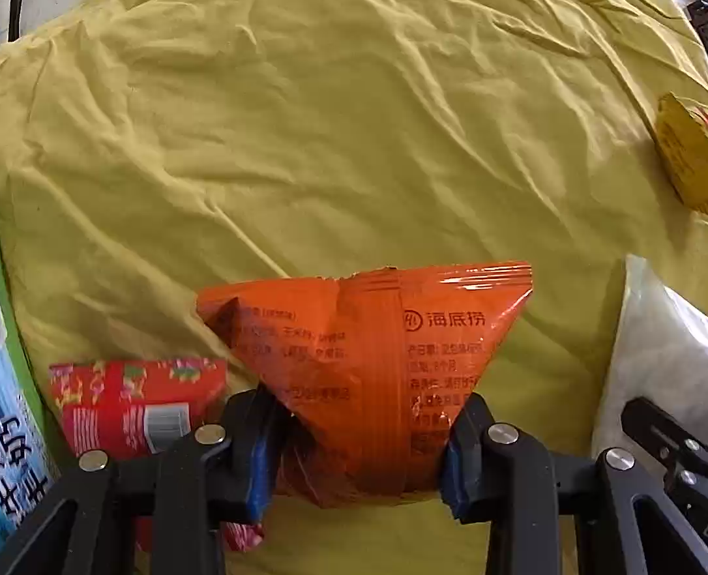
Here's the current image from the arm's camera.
the surface at <127, 139> z-depth = 4.9 in
the surface at <443, 558> range from camera = 6.6 in
viewer distance to the surface at <292, 315> = 3.3 in
